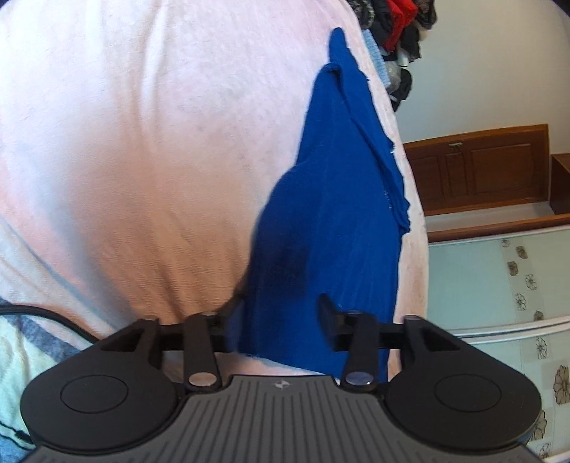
Which sits closer to the camera, the spot at (369, 178) or the spot at (415, 177), in this frame? Tell me briefly. The spot at (369, 178), I think.
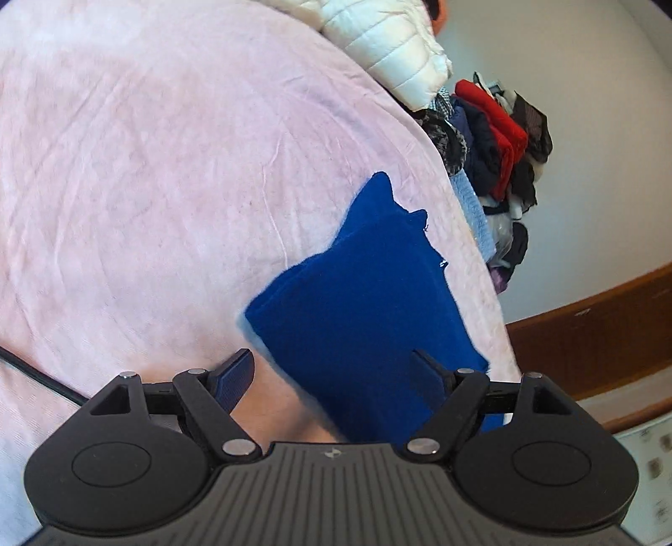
Which sits closer to the camera, the spot at (126, 162) or the spot at (427, 267), in this frame? Tell me briefly. The spot at (126, 162), I think.
